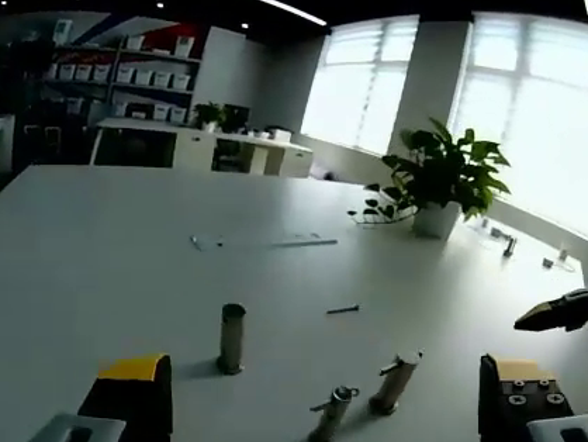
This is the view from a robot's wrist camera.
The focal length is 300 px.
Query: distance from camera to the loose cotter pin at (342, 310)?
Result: 0.37 m
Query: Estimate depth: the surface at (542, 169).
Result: 1.75 m
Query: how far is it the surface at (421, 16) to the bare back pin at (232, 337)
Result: 3.63 m
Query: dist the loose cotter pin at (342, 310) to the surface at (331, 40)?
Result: 4.64 m
